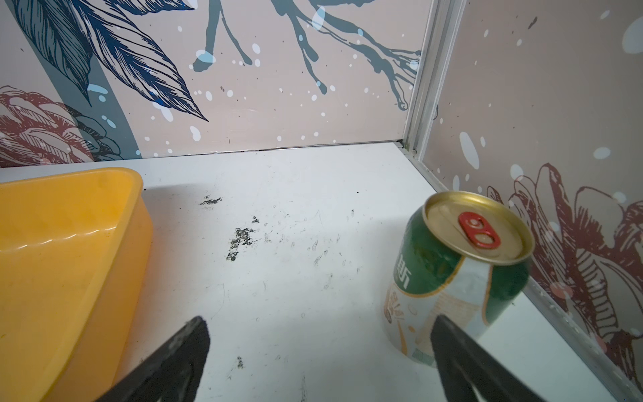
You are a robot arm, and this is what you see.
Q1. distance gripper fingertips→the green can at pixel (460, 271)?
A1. ~7.2 cm

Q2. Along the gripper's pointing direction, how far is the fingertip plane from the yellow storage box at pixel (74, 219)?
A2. ~16.0 cm

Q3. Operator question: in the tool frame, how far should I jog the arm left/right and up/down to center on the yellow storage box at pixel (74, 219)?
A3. left by 29.0 cm / down by 5.1 cm

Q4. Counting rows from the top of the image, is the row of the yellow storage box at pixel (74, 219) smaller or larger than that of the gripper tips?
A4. smaller

